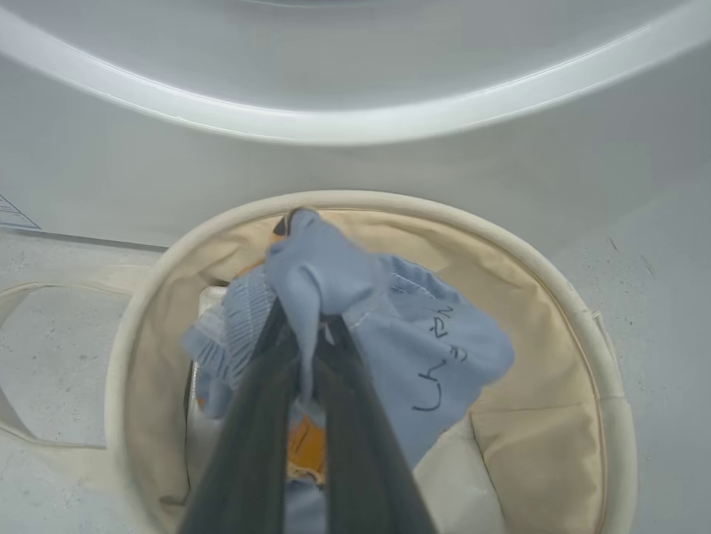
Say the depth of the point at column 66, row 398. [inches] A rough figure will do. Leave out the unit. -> 14
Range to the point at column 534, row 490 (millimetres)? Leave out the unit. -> 243
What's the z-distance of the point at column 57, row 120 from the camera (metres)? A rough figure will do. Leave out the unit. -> 0.21
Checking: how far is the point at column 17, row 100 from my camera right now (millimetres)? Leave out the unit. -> 198
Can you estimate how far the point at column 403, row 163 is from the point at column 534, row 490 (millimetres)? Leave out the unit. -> 227
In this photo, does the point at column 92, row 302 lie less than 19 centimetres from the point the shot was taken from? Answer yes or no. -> no
